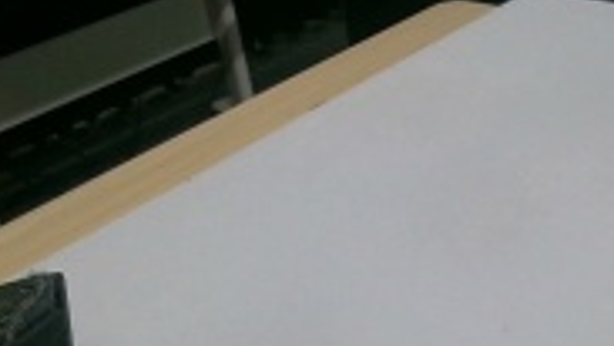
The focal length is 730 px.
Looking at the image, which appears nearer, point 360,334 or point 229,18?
point 360,334

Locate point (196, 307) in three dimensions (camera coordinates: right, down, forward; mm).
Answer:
(-57, 70, 378)

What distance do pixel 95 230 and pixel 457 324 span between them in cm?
26.3

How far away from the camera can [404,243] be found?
15.54 inches

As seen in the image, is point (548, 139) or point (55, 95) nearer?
point (548, 139)

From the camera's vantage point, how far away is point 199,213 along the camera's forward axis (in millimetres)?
456

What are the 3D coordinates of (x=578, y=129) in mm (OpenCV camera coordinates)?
(177, -28, 468)

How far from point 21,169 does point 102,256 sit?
1.749m

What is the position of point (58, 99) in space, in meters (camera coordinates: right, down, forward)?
(-0.589, -0.171, 1.820)

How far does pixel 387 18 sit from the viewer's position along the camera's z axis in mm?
1637

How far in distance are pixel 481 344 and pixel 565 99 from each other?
0.810ft

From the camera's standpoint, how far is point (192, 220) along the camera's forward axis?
449 millimetres

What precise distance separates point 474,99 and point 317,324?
0.800 feet

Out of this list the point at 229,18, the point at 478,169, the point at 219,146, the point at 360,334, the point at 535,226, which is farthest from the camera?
the point at 229,18

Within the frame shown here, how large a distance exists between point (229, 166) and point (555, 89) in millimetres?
236

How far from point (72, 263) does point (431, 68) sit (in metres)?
0.308

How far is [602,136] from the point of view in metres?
0.455

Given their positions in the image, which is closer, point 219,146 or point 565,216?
point 565,216

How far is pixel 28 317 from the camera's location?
2.96 inches

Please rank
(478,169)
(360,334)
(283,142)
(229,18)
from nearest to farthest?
(360,334), (478,169), (283,142), (229,18)

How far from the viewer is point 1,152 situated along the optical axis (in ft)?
6.810

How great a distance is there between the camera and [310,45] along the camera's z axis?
8.198ft

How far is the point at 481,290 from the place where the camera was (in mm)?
352
